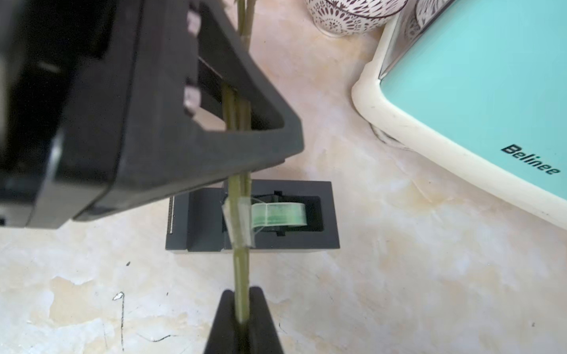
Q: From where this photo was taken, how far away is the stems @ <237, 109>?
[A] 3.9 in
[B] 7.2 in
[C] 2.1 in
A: A
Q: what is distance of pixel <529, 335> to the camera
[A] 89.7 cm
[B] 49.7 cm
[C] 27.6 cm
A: C
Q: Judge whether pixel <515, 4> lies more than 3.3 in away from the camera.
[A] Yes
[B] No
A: A
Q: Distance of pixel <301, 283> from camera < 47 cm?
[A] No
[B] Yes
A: B
